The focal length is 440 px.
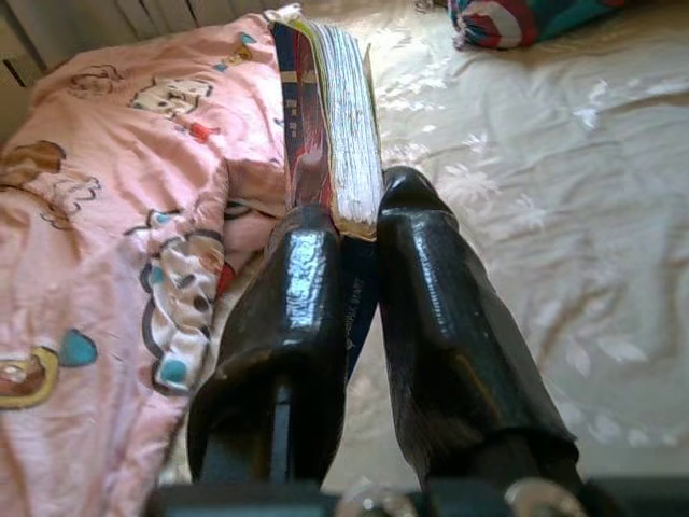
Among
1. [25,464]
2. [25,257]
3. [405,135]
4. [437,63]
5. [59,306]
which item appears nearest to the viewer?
[25,464]

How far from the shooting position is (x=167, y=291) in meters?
0.496

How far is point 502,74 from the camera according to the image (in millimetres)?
814

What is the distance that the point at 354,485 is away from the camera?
362 millimetres

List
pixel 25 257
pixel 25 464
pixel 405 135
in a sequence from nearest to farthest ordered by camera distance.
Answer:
pixel 25 464, pixel 25 257, pixel 405 135

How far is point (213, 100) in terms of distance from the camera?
881 millimetres

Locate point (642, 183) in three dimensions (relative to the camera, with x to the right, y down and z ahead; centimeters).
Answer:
(40.3, -9.6, 56.7)

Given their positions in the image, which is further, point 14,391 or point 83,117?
point 83,117

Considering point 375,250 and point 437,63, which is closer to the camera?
point 375,250

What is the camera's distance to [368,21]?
43.71 inches

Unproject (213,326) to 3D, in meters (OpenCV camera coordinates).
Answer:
(-0.148, 0.083, 0.497)

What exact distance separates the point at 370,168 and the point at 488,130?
2.257 feet

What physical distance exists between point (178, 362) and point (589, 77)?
0.817 meters

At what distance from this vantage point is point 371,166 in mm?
86

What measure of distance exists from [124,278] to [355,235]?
493mm

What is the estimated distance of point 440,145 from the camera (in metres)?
0.694

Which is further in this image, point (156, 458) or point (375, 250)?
point (156, 458)

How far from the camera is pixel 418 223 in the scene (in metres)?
0.071

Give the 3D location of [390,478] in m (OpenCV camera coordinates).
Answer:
(0.041, 0.189, 0.362)

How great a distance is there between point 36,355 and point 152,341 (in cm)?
11.4

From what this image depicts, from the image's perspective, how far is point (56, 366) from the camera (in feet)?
1.422

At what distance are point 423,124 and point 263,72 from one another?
0.413 metres

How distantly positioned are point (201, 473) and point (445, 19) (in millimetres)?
1171
